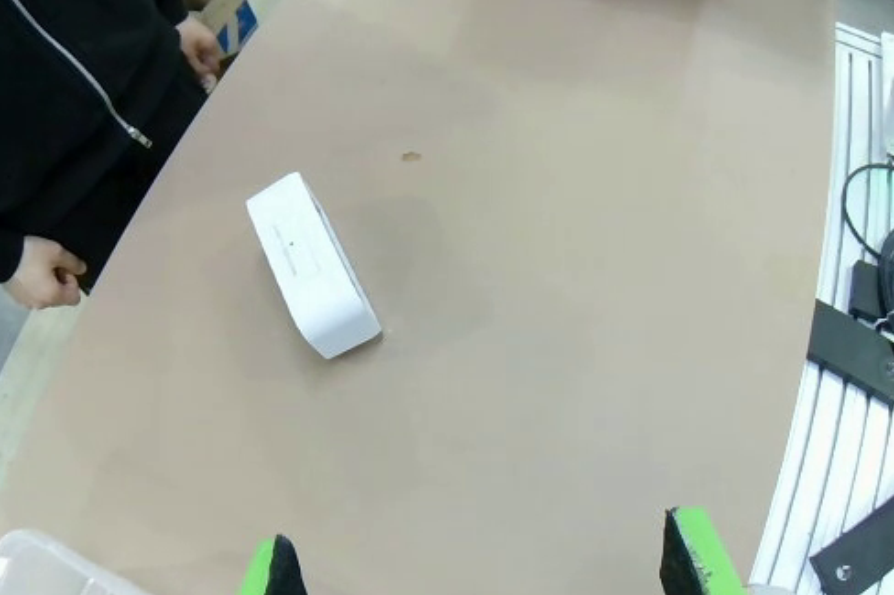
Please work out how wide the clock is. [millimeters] 52 mm
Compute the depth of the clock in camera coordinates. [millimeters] 453 mm
